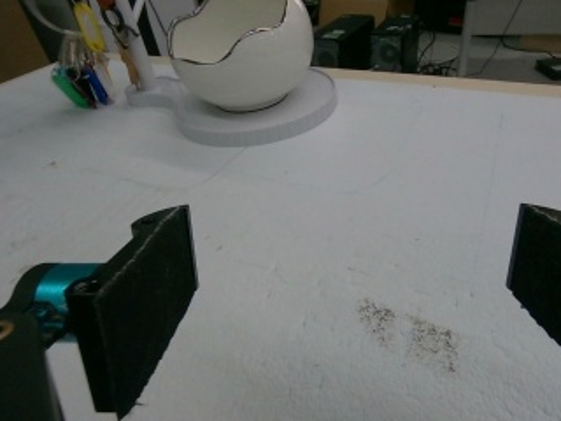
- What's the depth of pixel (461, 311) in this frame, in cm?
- 18.3 cm
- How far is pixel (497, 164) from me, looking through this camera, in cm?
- 27.0 cm
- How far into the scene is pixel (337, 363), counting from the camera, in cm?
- 17.4 cm
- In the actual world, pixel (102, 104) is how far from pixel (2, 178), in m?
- 0.148 m
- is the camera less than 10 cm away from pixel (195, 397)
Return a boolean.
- False
